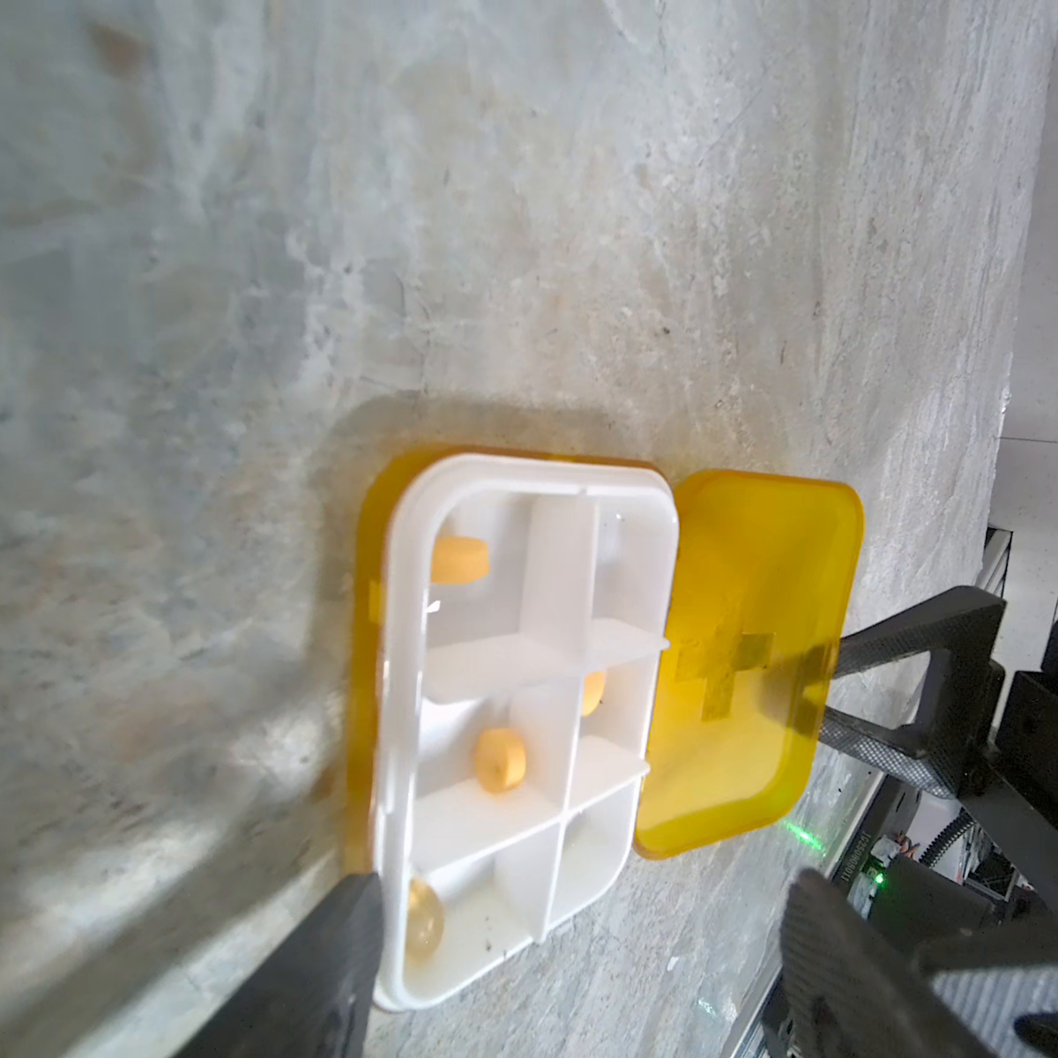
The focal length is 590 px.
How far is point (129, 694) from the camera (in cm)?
7.2
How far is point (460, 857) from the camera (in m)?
0.104
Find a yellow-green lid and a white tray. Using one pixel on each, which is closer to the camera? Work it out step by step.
Yellow-green lid: pixel (716, 711), depth ≈ 16.2 cm
White tray: pixel (493, 648), depth ≈ 10.6 cm
Depths: 10.6 < 16.2
Answer: white tray
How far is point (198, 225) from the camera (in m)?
0.068
